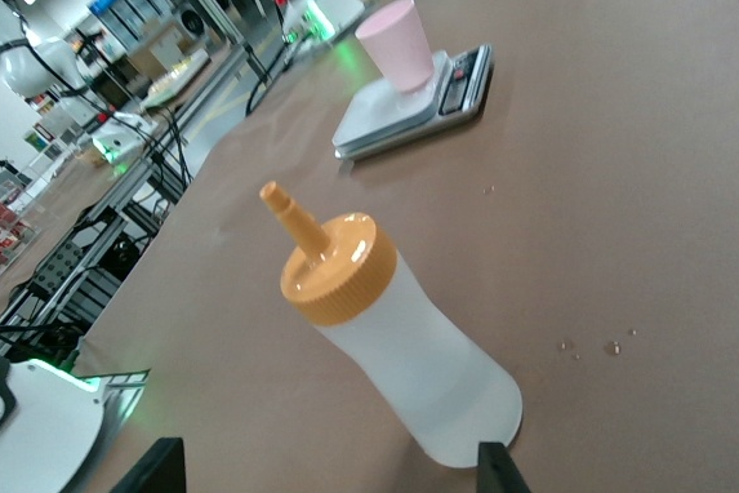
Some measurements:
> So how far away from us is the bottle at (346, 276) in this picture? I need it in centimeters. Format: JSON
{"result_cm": 20.0}
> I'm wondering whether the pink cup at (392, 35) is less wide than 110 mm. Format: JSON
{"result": true}
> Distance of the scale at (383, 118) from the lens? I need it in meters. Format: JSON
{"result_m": 0.606}
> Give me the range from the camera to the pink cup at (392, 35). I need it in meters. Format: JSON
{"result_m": 0.559}
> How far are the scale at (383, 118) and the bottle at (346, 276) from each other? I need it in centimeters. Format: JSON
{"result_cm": 44.8}
